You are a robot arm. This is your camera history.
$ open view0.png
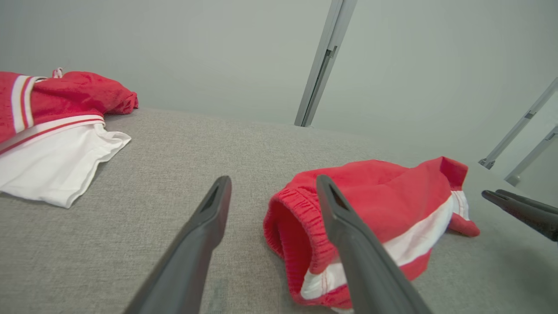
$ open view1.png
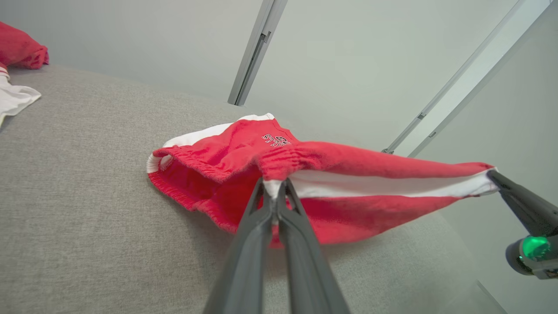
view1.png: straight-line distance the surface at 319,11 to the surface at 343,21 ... 4in
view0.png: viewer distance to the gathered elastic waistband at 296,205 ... 5in
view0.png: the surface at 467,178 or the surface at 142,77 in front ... the surface at 467,178
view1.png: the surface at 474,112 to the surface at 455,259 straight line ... 36in
